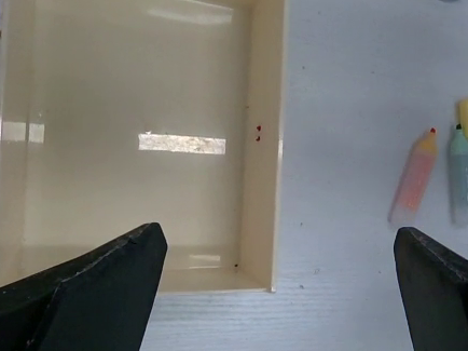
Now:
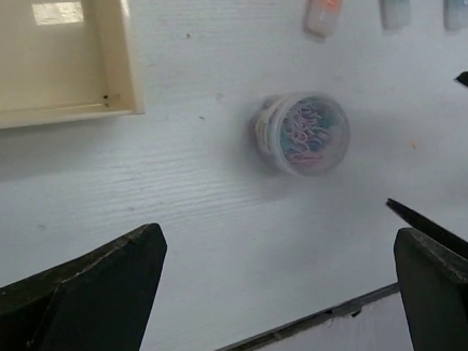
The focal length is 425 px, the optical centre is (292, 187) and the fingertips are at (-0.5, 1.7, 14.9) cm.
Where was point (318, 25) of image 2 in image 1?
[399, 221]
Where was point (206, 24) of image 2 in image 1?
[315, 215]
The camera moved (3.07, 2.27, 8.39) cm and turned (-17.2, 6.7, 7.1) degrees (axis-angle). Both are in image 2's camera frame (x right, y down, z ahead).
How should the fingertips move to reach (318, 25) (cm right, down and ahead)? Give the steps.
In image 1: (399, 221)
Lens distortion: small
Corrected for the turn = (399, 221) rotated by (17.2, -6.7, -7.1) degrees = (345, 82)
Shift in y = 82 - 25 = 57 px
Pixels from centre = 82 - 187 = -105 px
Depth = (focal length × move down - pixels from centre × move ahead) / shift = (425 × 2.27 - (-105) × 8.39) / 57 = (964.75 - (-880.95)) / 57 = 1845.7 / 57 = 32.4 cm
Right of the camera = (x - centre x) × depth / focal length = (318 - 292) × 32.4 / 425 = 2.0 cm
Down from the camera = (y - centre y) × depth / focal length = (25 - 187) × 32.4 / 425 = -12.4 cm
From the fingertips = (right, down, depth) - fingertips = (2.0, -12.4, 32.4) - (-0.5, 1.7, 14.9) = (2.5, -14.1, 17.5) cm
If I closed now, would that point be between the fingertips? no
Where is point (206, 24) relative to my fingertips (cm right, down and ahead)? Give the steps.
In image 1: (315, 215)
Lens distortion: small
Corrected for the turn = (315, 215) rotated by (17.2, -6.7, -7.1) degrees = (260, 86)
Shift in y = 86 - 24 = 62 px
Pixels from centre = 86 - 187 = -101 px
Depth = (focal length × move down - pixels from centre × move ahead) / shift = (425 × 2.27 - (-101) × 8.39) / 62 = (964.75 - (-847.39)) / 62 = 1812.14 / 62 = 29.2 cm
Right of the camera = (x - centre x) × depth / focal length = (206 - 292) × 29.2 / 425 = -5.9 cm
Down from the camera = (y - centre y) × depth / focal length = (24 - 187) × 29.2 / 425 = -11.2 cm
From the fingertips = (right, down, depth) - fingertips = (-5.9, -11.2, 29.2) - (-0.5, 1.7, 14.9) = (-5.4, -12.9, 14.3) cm
If I closed now, would that point be between the fingertips? no
